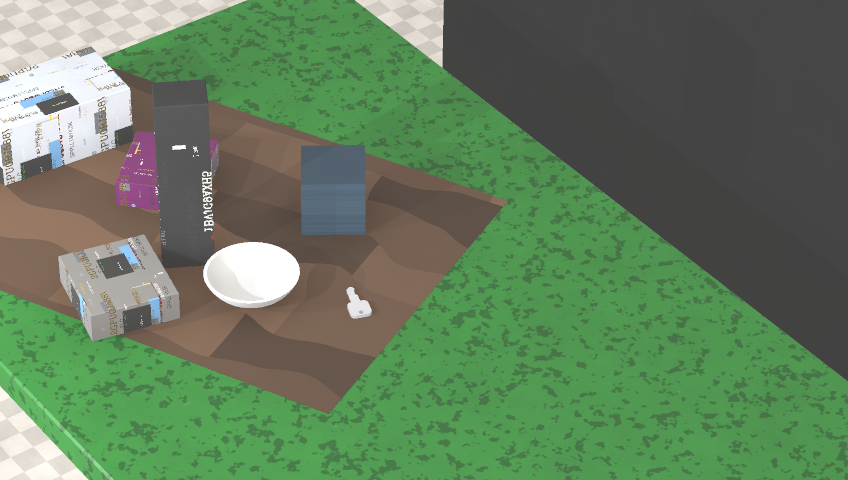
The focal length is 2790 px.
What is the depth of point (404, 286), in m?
2.361
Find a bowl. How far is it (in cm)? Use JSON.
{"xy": [251, 274], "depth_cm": 236.4}
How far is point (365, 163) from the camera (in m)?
2.494
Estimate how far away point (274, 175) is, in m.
2.479
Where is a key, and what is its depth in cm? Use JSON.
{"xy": [357, 305], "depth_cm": 233.6}
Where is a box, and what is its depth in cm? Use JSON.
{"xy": [183, 172], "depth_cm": 231.4}
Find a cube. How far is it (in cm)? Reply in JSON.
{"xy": [333, 190], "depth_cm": 238.4}
